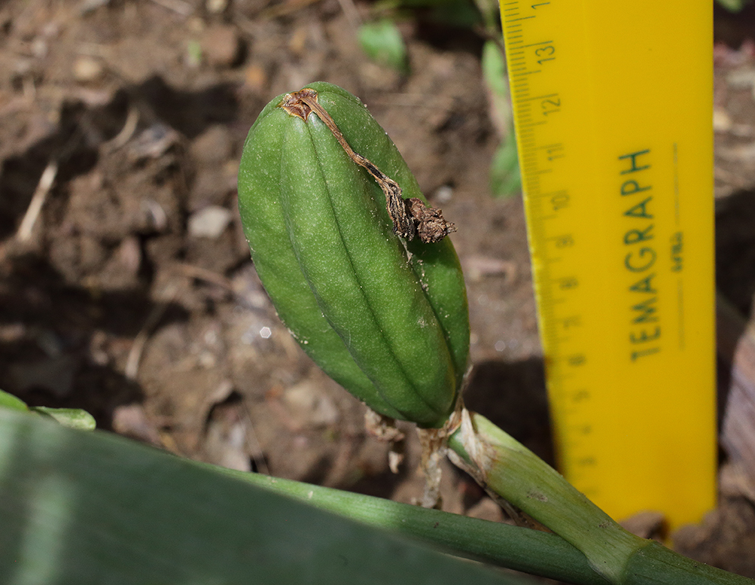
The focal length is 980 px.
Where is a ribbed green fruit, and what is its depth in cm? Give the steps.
Location: (353, 260)
Edges: (272, 103), (438, 426)
Size in pixels = sqrt((438 - 272)^2 + (426 - 103)^2) = 363 px
Physical size ≈ 7.2 cm
Distance = focal length * physical size / size in pixels = 980 * 7.2 / 363 = 19.4 cm
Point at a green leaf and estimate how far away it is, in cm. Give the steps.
Location: (68, 416)
Edges: (29, 408), (95, 424)
Size in pixels = sqrt((95 - 29)^2 + (424 - 408)^2) = 68 px
Physical size ≈ 1.4 cm
Distance = focal length * physical size / size in pixels = 980 * 1.4 / 68 = 20.2 cm
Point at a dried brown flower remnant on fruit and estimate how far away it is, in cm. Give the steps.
Location: (396, 205)
Edges: (287, 93), (439, 240)
Size in pixels = sqrt((439 - 287)^2 + (240 - 93)^2) = 211 px
Physical size ≈ 4.1 cm
Distance = focal length * physical size / size in pixels = 980 * 4.1 / 211 = 19.0 cm
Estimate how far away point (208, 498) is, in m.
0.134
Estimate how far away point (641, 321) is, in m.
0.246
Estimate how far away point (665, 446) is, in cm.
26.0
